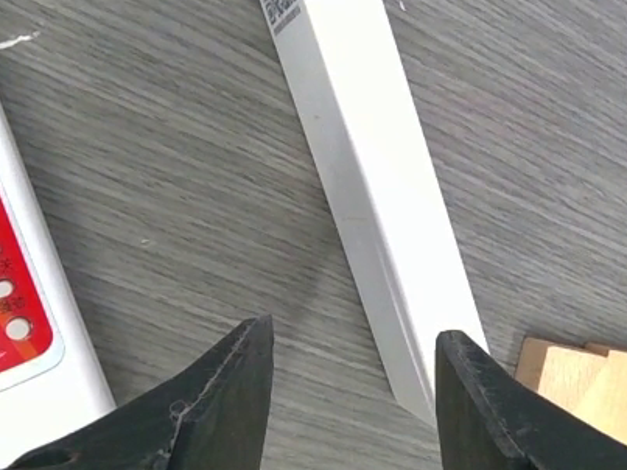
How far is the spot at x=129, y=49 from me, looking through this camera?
I'd estimate 183mm.
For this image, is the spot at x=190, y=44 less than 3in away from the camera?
no
